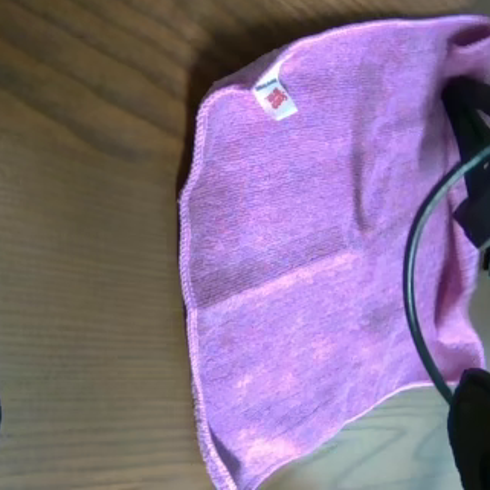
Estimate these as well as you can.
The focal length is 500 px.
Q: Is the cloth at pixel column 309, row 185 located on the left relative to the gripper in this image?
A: nope
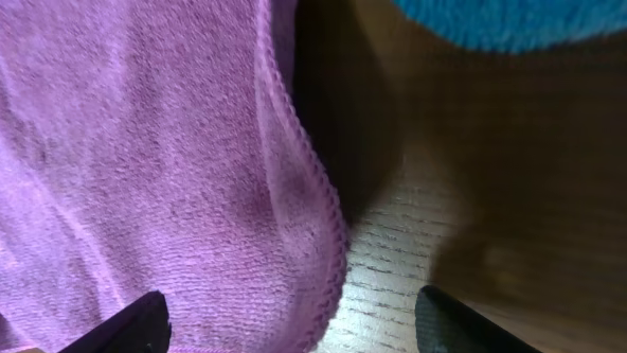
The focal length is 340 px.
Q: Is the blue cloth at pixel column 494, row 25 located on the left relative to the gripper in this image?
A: nope
